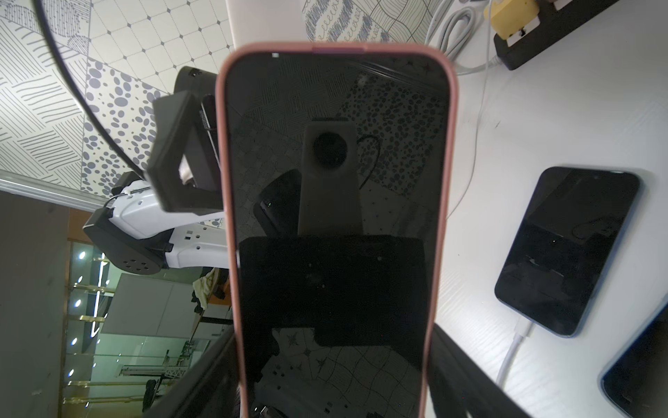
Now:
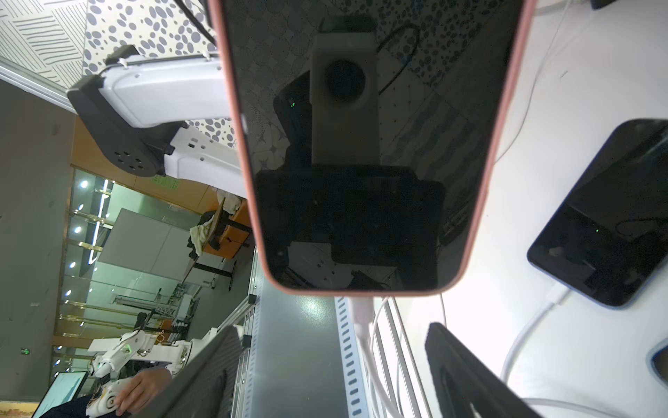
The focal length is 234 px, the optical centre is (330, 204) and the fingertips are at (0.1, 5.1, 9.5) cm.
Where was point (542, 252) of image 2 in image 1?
[508, 283]
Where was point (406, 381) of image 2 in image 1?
out of view
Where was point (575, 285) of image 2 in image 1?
[535, 317]
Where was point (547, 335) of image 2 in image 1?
[521, 368]
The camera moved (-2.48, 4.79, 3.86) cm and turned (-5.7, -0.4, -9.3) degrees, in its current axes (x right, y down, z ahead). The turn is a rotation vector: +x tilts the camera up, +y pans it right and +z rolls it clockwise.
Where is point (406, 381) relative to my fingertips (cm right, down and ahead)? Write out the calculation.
In image 1: out of view, so can't triangulate
Depth by eye ≈ 28.7 cm
Right of the camera ≈ 9.4 cm
Down from the camera ≈ 20.3 cm
From the fingertips = (right, down, depth) - fingertips = (9.4, 20.3, 28.7) - (0.1, 5.1, 9.5) = (9.3, 15.2, 19.2) cm
If I closed now, would that point be between the fingertips? no
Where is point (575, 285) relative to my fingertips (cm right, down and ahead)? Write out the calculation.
In image 1: (535, 317)
Lens distortion: small
With the camera's turn undone = (535, 317) rotated by (5.7, 0.4, 9.3) degrees = (510, 320)
Parallax in x = 510 - 575 = -65 px
Pixels from centre = 510 - 330 = 180 px
Depth = (focal length * move right - pixels from centre * move ahead) / parallax = (234 * (-2.48) - 180 * 3.86) / (-65) = (-580.32 - 694.8) / (-65) = -1275.12 / (-65) = 19.6 cm
Right of the camera ≈ 20.6 cm
Down from the camera ≈ 6.4 cm
From the fingertips = (right, down, depth) - fingertips = (20.6, 6.4, 19.6) - (0.1, 5.1, 9.5) = (20.5, 1.3, 10.1) cm
If I closed now, would that point be between the fingertips? no
